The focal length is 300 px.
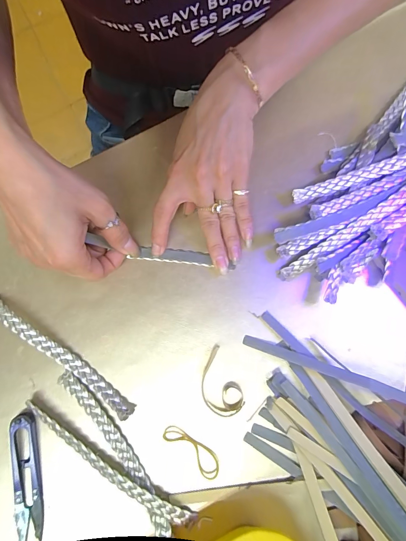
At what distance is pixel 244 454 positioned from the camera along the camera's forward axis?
0.844ft

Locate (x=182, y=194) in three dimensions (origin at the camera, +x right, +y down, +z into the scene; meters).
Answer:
(-0.018, -0.066, 0.261)

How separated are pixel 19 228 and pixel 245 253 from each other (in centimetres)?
18.6

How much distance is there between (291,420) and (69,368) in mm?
198

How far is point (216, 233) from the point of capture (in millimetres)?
274

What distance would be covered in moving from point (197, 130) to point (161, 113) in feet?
0.394

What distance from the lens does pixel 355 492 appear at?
0.774 ft

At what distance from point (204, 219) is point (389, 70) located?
254mm

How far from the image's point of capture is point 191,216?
0.292m

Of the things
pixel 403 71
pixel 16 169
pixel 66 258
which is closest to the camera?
pixel 16 169

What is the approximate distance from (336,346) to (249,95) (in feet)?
0.745

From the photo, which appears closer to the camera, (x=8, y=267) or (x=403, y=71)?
(x=8, y=267)

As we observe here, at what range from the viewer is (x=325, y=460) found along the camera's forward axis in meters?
0.246

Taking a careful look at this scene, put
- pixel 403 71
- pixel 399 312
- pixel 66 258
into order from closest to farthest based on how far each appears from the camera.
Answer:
pixel 66 258, pixel 399 312, pixel 403 71

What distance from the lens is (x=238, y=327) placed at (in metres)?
0.277

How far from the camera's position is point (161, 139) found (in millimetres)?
309

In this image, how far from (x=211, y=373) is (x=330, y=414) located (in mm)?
104

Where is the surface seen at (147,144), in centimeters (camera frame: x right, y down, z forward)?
(-5.7, -12.9, 30.9)

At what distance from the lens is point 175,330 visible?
0.275m

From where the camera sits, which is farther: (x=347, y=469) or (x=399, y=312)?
(x=399, y=312)

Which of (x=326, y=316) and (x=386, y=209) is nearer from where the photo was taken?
(x=386, y=209)

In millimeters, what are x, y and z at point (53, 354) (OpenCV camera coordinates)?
(-132, 74, 267)

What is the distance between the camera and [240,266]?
28.3 centimetres
